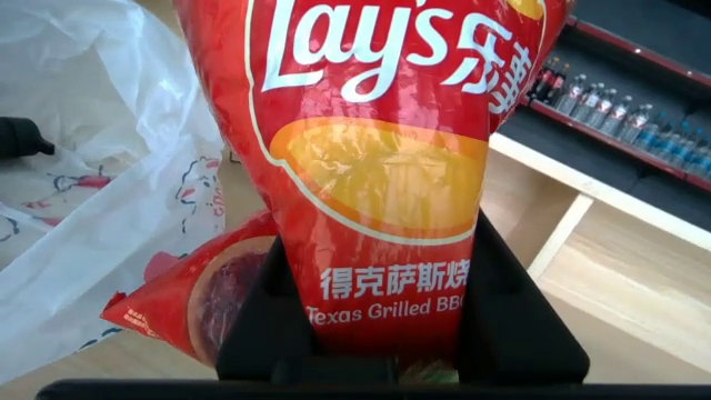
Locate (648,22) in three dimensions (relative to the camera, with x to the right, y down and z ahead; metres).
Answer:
(1.621, -1.016, 2.010)

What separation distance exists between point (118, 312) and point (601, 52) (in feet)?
8.631

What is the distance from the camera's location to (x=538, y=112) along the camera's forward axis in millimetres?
2187

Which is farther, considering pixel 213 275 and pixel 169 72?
pixel 169 72

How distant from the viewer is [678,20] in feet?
6.527

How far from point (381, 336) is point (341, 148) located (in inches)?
1.56

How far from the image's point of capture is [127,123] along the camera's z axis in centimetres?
35.0

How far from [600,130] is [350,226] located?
2541 millimetres

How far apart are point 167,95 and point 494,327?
0.368m

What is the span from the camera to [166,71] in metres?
0.336

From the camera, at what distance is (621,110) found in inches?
81.71

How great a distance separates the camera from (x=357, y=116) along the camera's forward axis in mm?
66

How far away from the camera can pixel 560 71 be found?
7.007 feet

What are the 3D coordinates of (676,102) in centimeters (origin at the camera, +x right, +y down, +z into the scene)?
(180.0, -58.1, 204.3)

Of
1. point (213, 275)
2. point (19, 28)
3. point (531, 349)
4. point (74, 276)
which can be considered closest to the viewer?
point (531, 349)

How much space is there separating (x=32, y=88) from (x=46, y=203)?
0.100 meters

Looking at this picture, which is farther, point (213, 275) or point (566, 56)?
point (566, 56)

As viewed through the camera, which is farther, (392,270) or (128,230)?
(128,230)

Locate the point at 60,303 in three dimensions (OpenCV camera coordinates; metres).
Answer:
(-0.130, 0.043, 0.161)

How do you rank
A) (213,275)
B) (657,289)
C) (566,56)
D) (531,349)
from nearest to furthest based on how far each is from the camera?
(531,349) < (213,275) < (657,289) < (566,56)

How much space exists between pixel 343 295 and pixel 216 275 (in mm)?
42

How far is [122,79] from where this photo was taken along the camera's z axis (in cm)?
33.3

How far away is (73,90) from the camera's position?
32.1 cm
